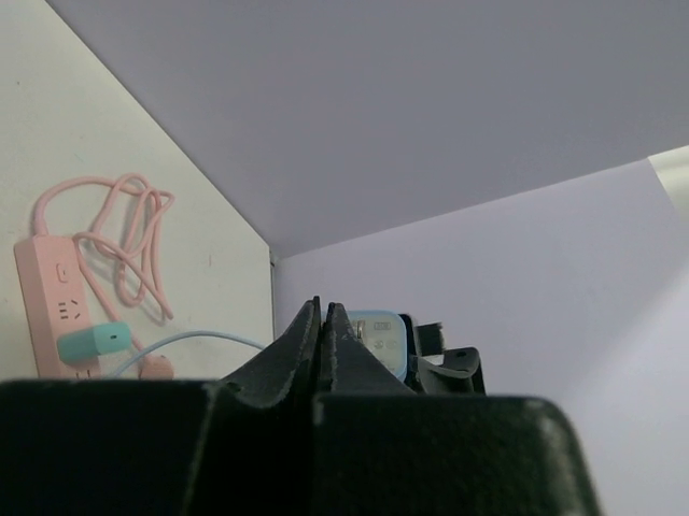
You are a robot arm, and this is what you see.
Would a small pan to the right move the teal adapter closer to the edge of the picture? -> yes
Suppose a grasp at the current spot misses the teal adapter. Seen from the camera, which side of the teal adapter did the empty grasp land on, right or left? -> right
